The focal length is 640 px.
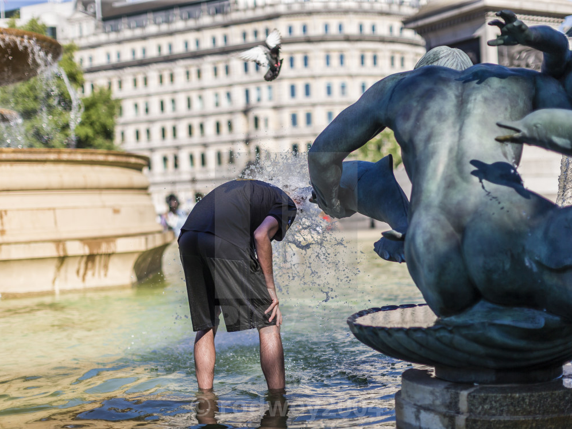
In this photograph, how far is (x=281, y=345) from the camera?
10.9ft

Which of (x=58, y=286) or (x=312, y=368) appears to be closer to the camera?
(x=312, y=368)

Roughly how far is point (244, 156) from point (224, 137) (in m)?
65.0

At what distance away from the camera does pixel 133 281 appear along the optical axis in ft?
29.1

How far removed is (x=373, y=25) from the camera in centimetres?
6899

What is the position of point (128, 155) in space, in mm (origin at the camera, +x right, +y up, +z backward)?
(-2256, 846, -9205)

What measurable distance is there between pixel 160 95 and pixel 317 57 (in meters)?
19.6

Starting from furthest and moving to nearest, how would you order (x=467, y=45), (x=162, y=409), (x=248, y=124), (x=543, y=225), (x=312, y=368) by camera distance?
(x=248, y=124) > (x=467, y=45) > (x=312, y=368) > (x=162, y=409) > (x=543, y=225)

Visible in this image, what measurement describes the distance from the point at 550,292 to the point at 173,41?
77.3 metres

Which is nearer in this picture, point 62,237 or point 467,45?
point 62,237

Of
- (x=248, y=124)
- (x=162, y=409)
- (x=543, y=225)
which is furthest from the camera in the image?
(x=248, y=124)

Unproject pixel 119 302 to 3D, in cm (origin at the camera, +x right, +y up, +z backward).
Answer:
(-190, -101, -734)

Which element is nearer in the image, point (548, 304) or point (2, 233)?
point (548, 304)

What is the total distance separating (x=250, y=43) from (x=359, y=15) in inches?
472

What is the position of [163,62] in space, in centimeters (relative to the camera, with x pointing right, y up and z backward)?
(-1416, 1766, -7464)

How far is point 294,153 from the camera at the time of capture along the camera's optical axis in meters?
6.96

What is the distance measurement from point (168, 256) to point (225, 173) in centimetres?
1030

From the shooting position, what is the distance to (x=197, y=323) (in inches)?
137

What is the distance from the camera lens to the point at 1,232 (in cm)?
772

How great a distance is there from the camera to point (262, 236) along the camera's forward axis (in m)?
3.31

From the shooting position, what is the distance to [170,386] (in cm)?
366

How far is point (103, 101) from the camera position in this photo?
40.6 meters

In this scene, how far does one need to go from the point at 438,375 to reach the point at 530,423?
28 centimetres
